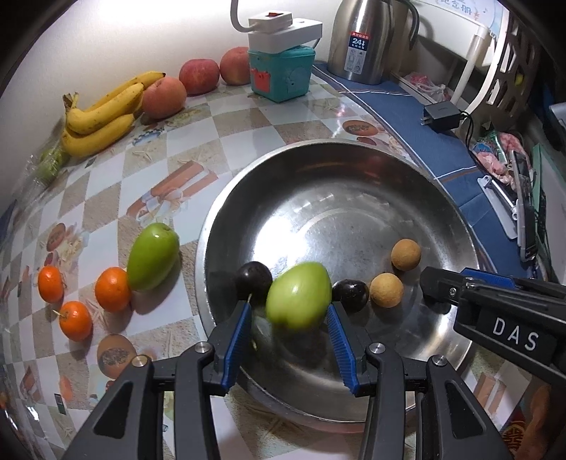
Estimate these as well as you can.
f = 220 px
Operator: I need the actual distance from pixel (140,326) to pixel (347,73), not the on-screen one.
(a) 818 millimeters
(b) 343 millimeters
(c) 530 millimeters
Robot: (c)
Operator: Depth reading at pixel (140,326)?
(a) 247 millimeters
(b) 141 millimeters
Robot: (b)
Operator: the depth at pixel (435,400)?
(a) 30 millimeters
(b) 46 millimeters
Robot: (b)
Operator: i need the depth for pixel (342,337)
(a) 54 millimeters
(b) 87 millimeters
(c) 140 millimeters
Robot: (b)
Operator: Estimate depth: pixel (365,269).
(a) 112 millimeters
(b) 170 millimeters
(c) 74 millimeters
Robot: (b)
